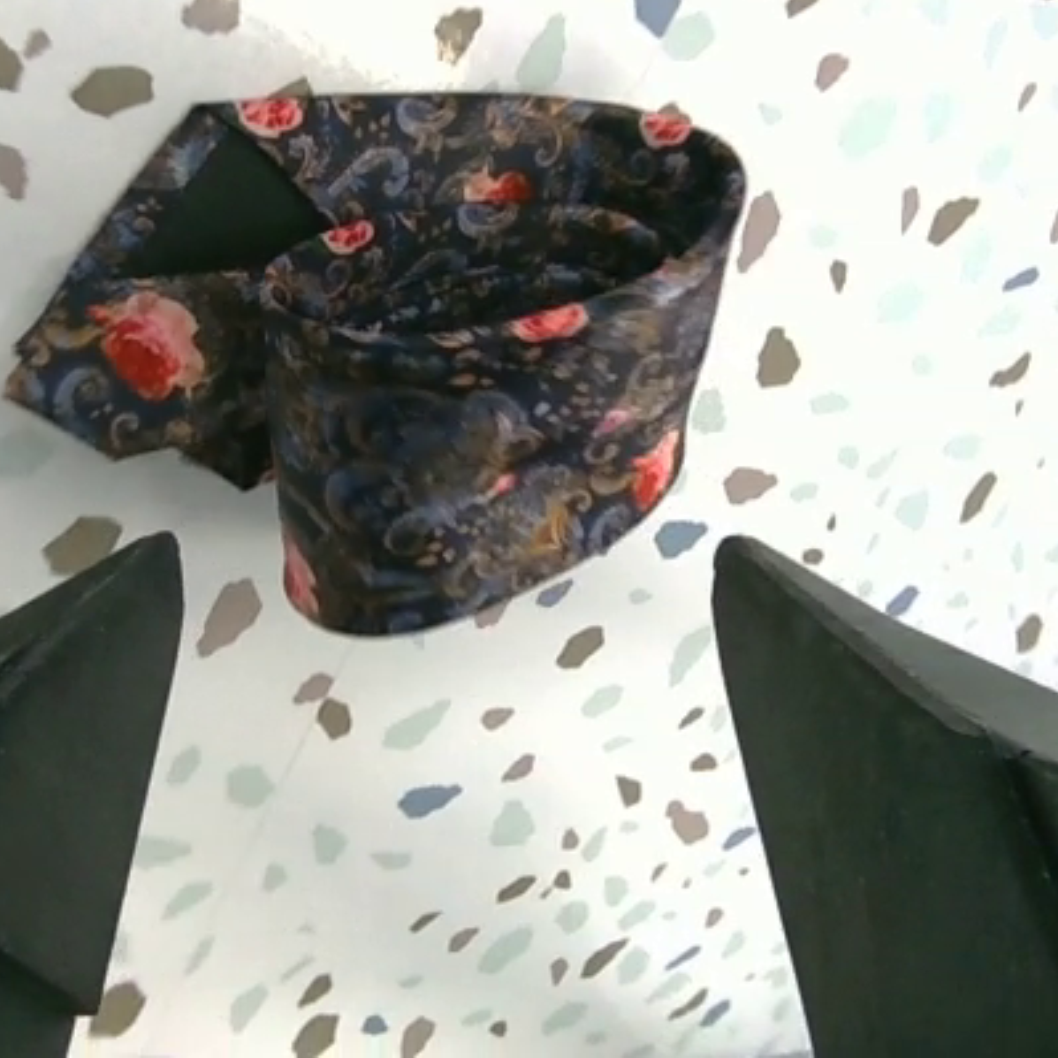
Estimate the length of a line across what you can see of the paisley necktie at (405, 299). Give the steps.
True size ≈ 11.9 cm
Opposite edges: (176, 130), (663, 489)
Size in pixels = √((663 - 176)² + (489 - 130)²) = 605 px
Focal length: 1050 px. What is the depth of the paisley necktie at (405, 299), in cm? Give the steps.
Distance = focal length × true size / size in pixels = 1050 × 11.9 / 605 = 20.7 cm
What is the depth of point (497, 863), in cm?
32.2
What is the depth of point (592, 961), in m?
0.370
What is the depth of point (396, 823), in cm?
29.3
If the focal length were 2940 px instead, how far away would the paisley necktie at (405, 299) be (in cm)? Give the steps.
Distance = focal length × true size / size in pixels = 2940 × 11.9 / 605 = 57.8 cm
